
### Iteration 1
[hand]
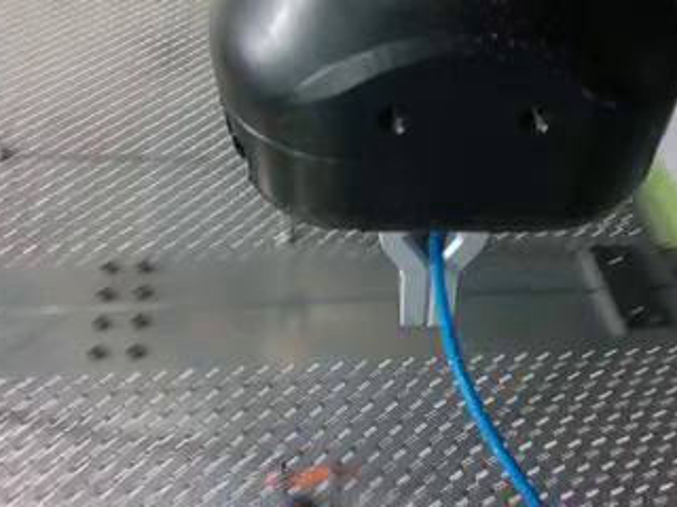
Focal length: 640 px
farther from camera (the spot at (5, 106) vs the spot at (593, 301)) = The spot at (5, 106)
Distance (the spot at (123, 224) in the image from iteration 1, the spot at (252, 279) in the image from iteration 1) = 13.9cm
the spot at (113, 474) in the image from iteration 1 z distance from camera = 46.7cm

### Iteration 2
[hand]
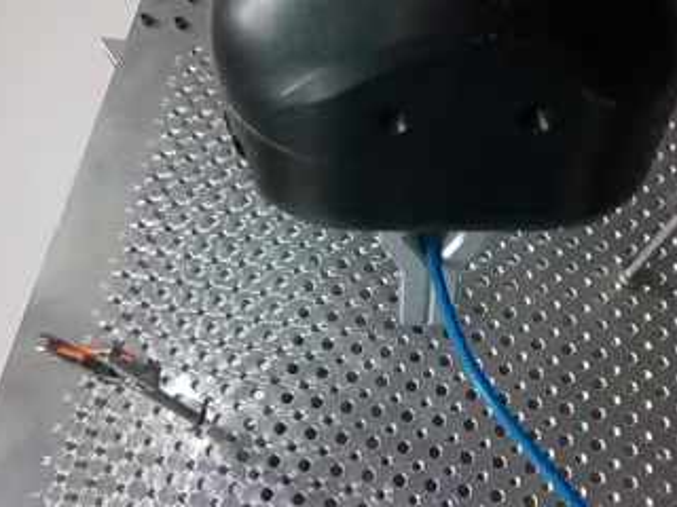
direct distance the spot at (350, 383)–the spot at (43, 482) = 20.0cm
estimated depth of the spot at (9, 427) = 42.4cm
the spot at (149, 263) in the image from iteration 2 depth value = 46.3cm
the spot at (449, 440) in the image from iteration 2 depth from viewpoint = 40.1cm
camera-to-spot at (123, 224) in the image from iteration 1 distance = 62.3cm
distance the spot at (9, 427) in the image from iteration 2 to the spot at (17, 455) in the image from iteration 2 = 1.9cm
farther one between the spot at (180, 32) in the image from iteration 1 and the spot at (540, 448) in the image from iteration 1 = The spot at (180, 32) in the image from iteration 1
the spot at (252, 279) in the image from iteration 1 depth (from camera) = 58.8cm
